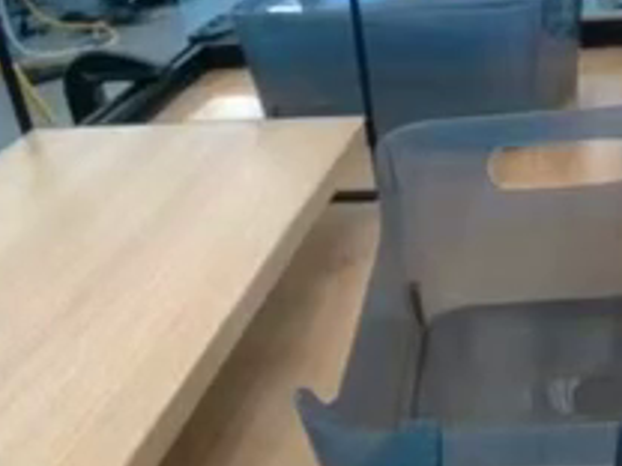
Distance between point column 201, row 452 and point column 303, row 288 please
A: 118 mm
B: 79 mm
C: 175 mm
A
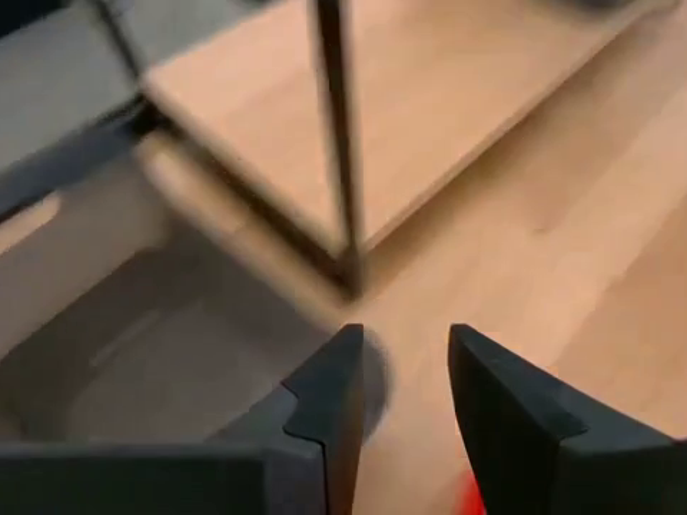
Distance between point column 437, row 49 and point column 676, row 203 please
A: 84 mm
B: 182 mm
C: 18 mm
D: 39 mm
B
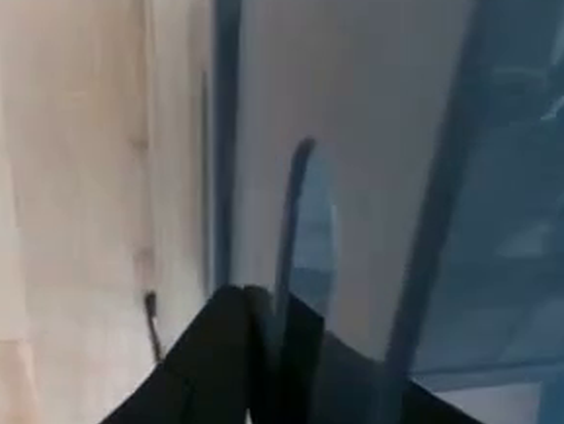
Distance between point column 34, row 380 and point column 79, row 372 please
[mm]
20 mm
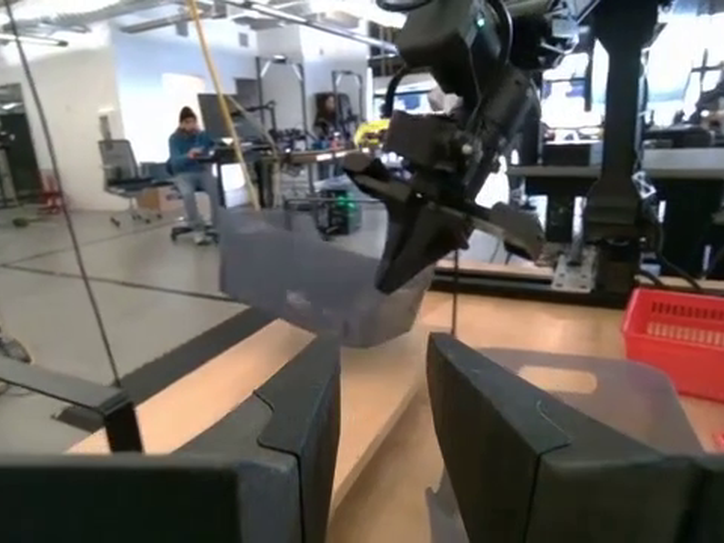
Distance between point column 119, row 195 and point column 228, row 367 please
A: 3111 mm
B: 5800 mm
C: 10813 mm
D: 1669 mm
B
